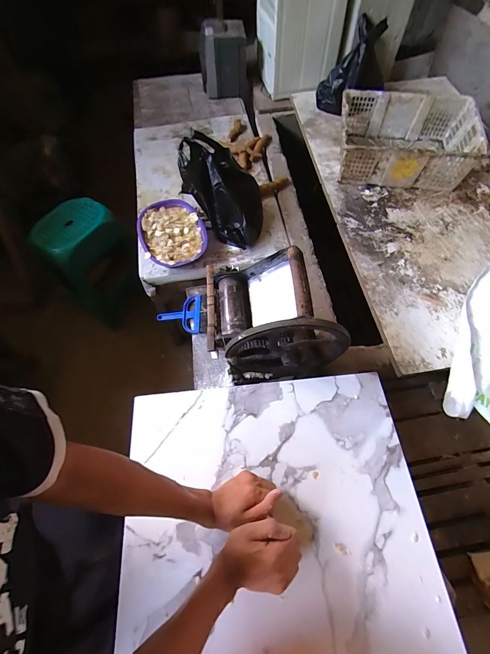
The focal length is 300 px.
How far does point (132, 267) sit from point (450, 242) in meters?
1.347

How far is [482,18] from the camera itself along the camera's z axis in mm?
1332

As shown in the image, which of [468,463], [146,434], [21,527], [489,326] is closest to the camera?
[21,527]

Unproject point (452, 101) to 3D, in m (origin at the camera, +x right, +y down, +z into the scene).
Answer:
(0.818, -0.885, 1.194)

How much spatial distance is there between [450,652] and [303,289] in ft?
1.932

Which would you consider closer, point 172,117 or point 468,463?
point 468,463

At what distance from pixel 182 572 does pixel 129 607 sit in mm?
86

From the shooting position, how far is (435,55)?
5.182ft

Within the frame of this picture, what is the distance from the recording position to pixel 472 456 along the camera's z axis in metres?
0.895

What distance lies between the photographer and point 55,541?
0.491 meters

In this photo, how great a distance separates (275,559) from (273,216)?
1064 millimetres

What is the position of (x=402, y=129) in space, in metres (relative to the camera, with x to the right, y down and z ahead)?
(0.661, -0.829, 1.273)

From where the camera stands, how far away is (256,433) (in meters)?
0.570

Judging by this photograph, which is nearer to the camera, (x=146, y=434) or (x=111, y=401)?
(x=146, y=434)

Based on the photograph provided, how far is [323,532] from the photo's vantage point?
493mm

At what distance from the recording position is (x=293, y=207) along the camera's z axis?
1.168 m

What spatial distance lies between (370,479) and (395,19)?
1.832m

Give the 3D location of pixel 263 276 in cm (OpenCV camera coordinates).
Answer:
(4.6, -12.3, 73.5)

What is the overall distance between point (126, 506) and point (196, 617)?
0.151 meters

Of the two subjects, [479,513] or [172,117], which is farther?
[172,117]

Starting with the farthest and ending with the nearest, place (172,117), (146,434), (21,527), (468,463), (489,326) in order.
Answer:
(172,117) → (468,463) → (489,326) → (146,434) → (21,527)

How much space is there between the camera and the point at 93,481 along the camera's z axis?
0.368 m

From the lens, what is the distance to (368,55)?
1.234m
